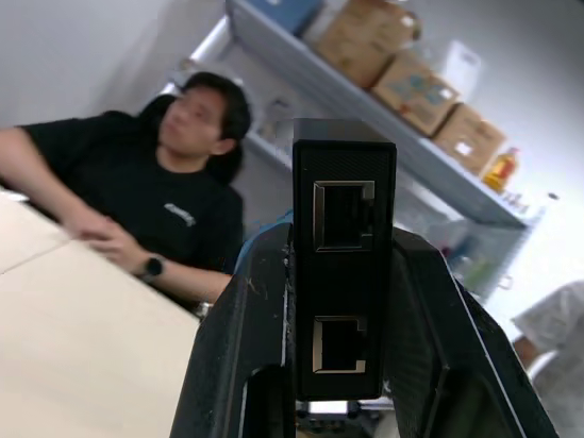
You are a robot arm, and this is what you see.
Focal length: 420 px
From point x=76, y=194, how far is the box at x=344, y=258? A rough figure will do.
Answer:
Approximately 0.96m
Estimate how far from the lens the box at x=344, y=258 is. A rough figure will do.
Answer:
Approximately 0.08m
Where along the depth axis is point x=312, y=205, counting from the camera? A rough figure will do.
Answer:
Approximately 0.08m
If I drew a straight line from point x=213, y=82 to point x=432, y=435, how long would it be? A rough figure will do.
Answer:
Approximately 1.08m
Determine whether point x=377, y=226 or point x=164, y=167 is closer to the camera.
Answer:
Point x=377, y=226
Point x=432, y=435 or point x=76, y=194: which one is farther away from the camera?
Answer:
Point x=76, y=194
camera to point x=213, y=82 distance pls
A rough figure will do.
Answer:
Approximately 1.06m
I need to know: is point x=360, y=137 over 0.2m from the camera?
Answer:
No
